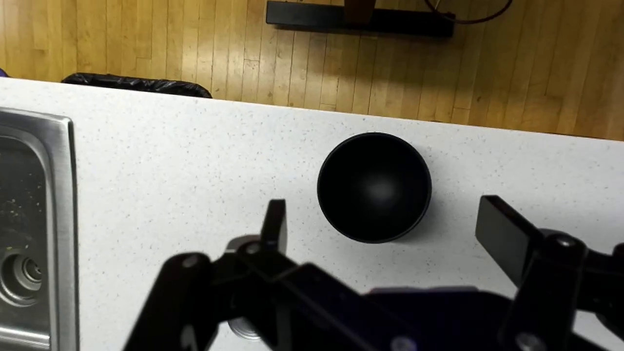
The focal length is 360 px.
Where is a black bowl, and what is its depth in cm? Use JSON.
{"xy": [375, 187], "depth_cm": 44.2}
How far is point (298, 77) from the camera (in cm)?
129.4
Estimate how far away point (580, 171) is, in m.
0.423
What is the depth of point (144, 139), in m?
0.465
